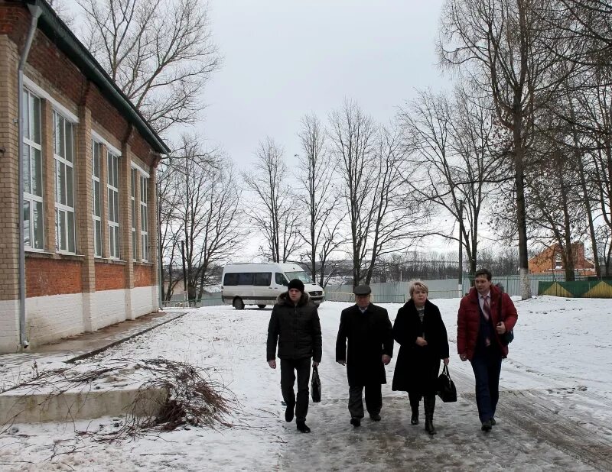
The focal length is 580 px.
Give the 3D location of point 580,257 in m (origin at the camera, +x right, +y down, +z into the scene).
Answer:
(16.77, 1.33, 35.22)

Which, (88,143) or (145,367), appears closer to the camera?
(145,367)

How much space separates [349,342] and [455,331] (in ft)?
37.3

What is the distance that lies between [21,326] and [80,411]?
4.37 m

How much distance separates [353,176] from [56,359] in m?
39.4

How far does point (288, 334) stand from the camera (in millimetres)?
6461

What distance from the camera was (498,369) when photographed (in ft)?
20.4

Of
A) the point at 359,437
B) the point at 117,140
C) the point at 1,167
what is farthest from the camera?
the point at 117,140

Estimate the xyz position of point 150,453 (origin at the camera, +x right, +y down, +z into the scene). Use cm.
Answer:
(-143, 200, 529)

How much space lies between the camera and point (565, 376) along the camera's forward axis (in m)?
9.16

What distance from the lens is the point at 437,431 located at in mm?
6043

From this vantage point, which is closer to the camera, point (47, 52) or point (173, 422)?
point (173, 422)

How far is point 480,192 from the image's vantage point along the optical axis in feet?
117

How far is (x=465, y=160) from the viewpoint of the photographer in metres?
32.4

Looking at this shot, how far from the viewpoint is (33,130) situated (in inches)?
446

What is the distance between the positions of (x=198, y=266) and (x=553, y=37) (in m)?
46.6

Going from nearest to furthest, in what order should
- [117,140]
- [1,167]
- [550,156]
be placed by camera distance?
[1,167] → [550,156] → [117,140]

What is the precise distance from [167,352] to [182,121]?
899 inches

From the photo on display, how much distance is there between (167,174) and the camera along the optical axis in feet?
142

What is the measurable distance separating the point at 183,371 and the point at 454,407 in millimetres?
3410

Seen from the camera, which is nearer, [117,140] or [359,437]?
[359,437]

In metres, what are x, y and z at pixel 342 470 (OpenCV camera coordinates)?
(0.31, 2.00, 4.89)

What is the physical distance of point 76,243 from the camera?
13570 millimetres
